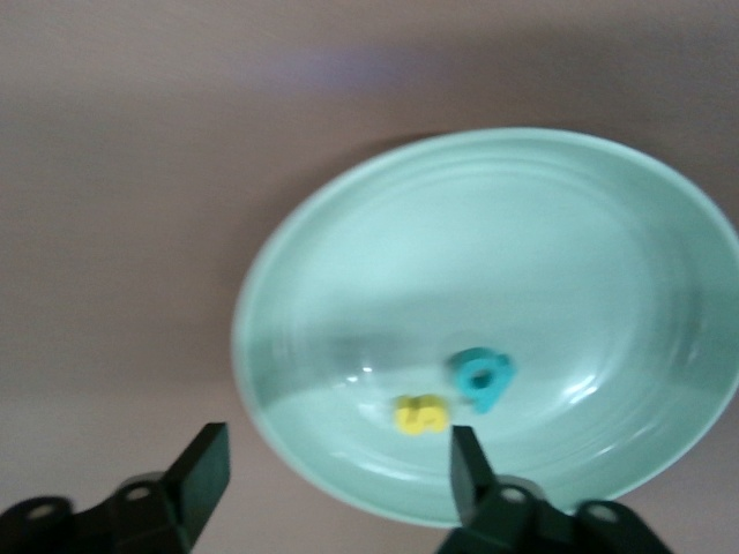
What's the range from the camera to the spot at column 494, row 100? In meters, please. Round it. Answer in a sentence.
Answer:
The camera sees the spot at column 494, row 100 at a depth of 0.15 meters.
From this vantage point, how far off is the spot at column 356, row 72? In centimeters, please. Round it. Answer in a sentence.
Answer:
In this image, the depth of the spot at column 356, row 72 is roughly 15 centimeters.
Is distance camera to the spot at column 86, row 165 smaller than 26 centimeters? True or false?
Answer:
true
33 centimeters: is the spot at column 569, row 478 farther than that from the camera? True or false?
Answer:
false
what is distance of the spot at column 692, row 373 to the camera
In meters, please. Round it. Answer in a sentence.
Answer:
Looking through the camera, the spot at column 692, row 373 is about 0.18 meters away.
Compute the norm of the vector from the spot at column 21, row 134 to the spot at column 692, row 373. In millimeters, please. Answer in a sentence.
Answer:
From the spot at column 21, row 134 to the spot at column 692, row 373 it is 282 millimeters.
